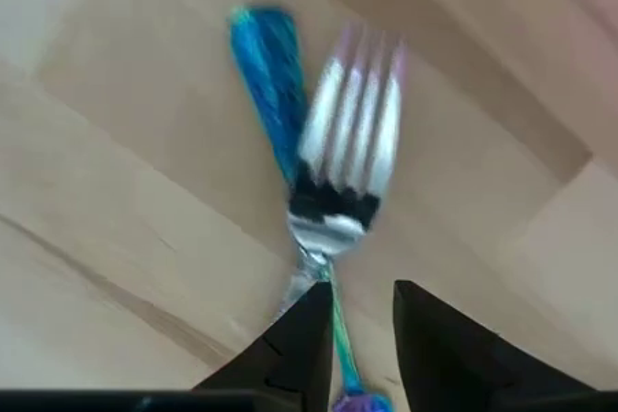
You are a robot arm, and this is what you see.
Input: fingertips—the red-handled fork at pixel (341, 121) distance in cm? No need to be exact.
Output: 5 cm.
Input: Q: how far are the fingertips from the shiny blue-cyan utensil at pixel (272, 60) in cm? No need to be exact.
Output: 7 cm.
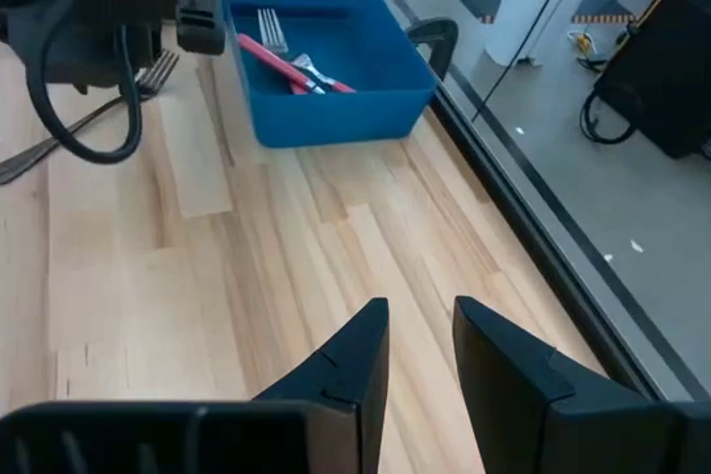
Input: fingertips—the red-handled utensil at pixel (290, 69) distance in cm? No need to be exact.
Output: 43 cm.
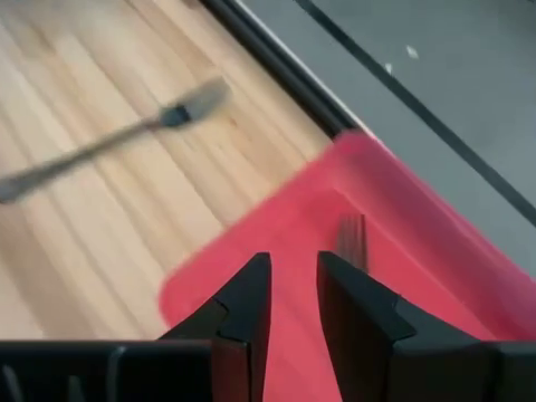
Input: fingertips—the fork at pixel (351, 237) distance in cm? No need to be exact.
Output: 19 cm.
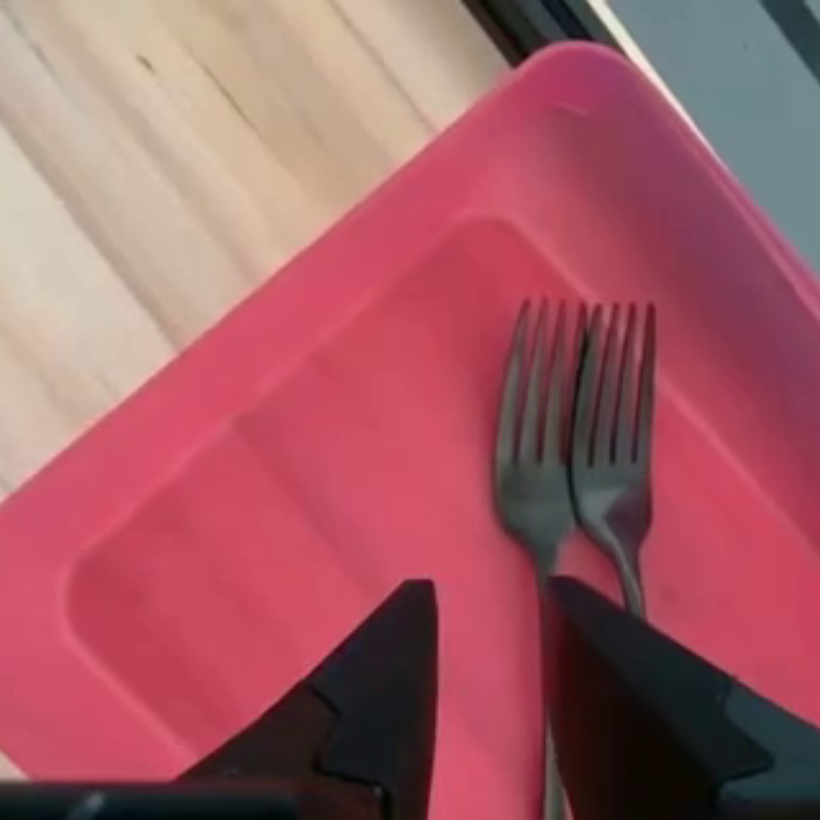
Input: fingertips—the red tray at pixel (247, 513) distance in cm? No need to be exact.
Output: 12 cm.
